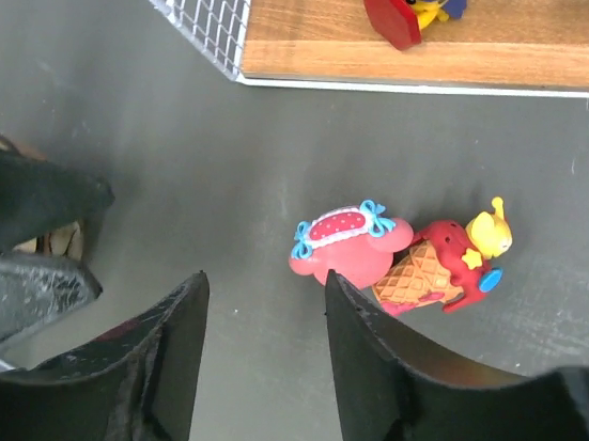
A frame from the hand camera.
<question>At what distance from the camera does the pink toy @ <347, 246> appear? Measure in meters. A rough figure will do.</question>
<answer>About 0.18 m.</answer>
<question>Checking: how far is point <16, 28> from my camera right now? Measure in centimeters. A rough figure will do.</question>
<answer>About 32 cm.</answer>
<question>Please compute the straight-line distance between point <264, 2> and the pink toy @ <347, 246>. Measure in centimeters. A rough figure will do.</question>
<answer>About 16 cm.</answer>
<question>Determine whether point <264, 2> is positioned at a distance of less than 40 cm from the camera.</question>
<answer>Yes.</answer>
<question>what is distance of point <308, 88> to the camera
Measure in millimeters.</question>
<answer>About 250 mm.</answer>
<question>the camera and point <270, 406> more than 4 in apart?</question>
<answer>Yes.</answer>
